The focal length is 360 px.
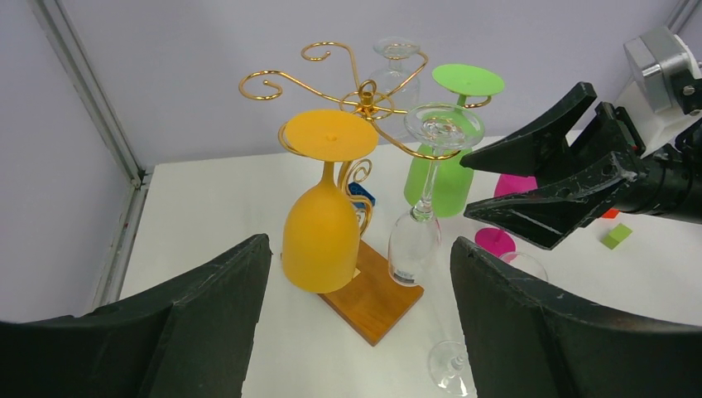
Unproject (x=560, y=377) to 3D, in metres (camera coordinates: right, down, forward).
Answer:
(0.039, 0.034, 0.067)

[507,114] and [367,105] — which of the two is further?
[507,114]

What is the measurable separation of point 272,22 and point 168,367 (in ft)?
2.192

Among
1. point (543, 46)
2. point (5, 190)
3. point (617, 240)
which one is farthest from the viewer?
point (543, 46)

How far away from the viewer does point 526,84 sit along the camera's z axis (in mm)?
832

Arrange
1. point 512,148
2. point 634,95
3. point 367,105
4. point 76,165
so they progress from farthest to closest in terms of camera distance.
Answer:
point 76,165 > point 367,105 > point 512,148 > point 634,95

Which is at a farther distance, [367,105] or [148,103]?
[148,103]

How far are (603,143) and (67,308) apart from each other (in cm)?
69.4

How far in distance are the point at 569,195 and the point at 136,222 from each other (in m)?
0.710

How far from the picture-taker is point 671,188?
0.276 meters

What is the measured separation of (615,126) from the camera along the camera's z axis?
0.261 m

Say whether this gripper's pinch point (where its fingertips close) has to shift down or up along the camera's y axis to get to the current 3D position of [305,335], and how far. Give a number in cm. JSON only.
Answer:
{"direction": "down", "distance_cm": 17.9}

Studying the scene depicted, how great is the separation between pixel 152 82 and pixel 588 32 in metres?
0.901

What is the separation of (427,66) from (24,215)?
717mm

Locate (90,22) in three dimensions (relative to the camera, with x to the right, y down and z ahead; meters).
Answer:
(-0.430, -0.284, 0.570)

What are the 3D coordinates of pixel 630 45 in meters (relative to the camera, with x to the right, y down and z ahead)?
(0.184, -0.103, 0.238)

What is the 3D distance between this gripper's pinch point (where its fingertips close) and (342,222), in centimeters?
18.9

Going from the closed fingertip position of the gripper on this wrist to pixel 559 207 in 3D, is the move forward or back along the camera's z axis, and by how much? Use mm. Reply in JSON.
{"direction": "forward", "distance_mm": 131}

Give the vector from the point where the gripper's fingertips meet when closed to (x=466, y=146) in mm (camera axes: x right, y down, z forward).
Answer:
(88, -61, 136)

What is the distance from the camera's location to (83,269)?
0.567 meters

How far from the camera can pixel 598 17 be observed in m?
0.750

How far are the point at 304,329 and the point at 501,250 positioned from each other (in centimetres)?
37.3

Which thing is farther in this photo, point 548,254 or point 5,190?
point 548,254

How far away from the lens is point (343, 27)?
26.10 inches

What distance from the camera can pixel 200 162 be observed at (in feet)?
2.539

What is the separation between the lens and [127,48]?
0.608 meters

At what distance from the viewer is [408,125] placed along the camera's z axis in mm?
292
